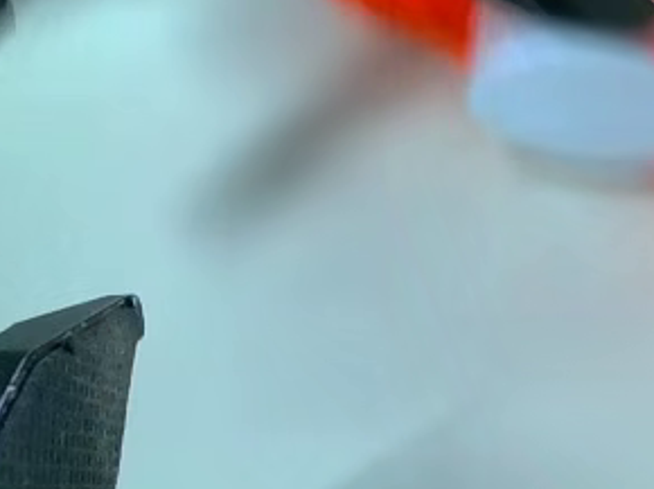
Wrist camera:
* **estimated depth of the spot at pixel (201, 12) (m):** 0.183
* **the spot at pixel (334, 149) camera distance (m):** 0.163
* **nearer of the spot at pixel (14, 424) and the spot at pixel (519, 107):** spot at pixel (14, 424)
* **distance from camera to the spot at pixel (100, 269) (m):** 0.160
